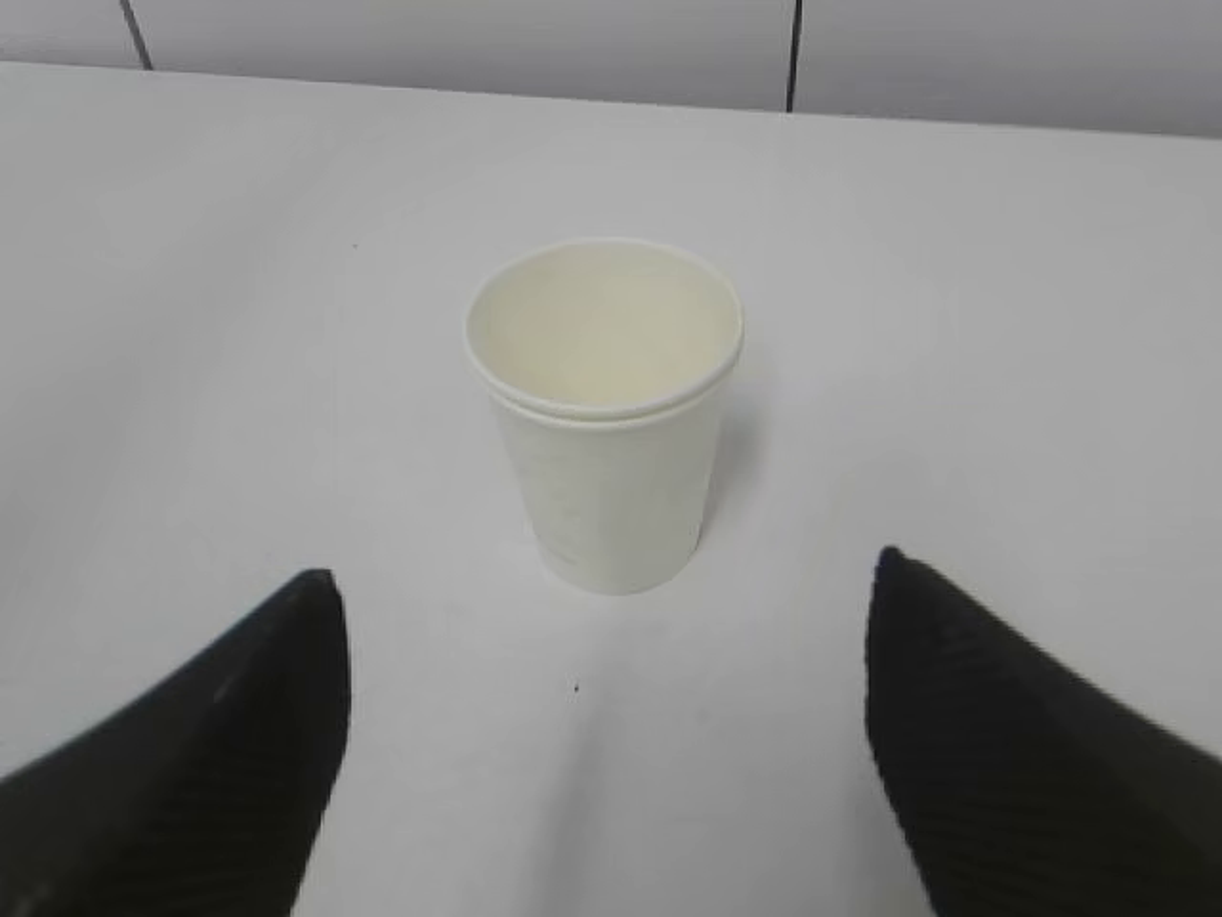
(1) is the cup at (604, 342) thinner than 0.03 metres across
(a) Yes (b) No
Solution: b
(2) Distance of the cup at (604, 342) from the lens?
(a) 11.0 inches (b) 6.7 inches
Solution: a
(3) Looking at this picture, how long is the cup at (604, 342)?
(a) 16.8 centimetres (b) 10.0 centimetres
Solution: b
